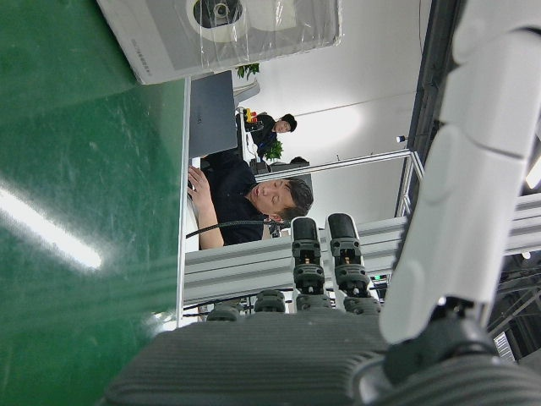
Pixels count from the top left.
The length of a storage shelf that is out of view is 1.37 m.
how far past point x=118, y=340 is the spot at x=228, y=30, depth-wise
I need it in mm.
55
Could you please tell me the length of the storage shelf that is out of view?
1.37 m
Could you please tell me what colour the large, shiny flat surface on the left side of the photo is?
The large, shiny flat surface is green.
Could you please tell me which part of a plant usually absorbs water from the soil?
The roots usually absorb water from the soil.
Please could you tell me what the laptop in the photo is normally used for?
A laptop is normally used for computing tasks such as typing, programming and browsing the internet.
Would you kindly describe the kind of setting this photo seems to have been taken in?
It appears to be an indoor workshop or lab with metal framing and robotic equipment.
